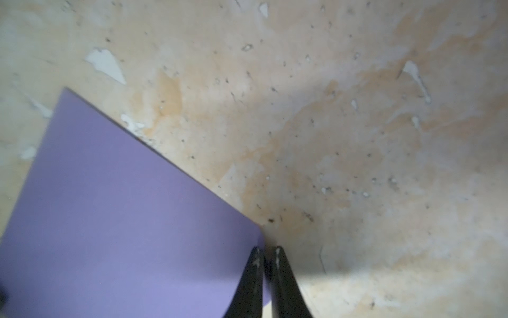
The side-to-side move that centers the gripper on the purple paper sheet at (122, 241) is 7.8 cm left.
